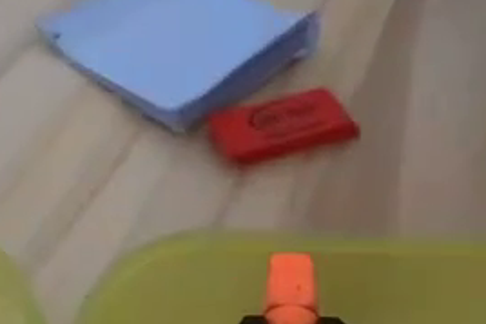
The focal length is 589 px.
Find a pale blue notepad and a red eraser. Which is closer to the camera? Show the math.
Pale blue notepad: pixel (185, 35), depth ≈ 21.7 cm
Red eraser: pixel (284, 122), depth ≈ 19.4 cm
Comparison: 19.4 < 21.7
Closer to the camera: red eraser
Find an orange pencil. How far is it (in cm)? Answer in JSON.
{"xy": [290, 306], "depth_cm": 10.4}
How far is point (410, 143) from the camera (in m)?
0.202
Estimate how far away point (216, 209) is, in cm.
17.8
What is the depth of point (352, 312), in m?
0.152
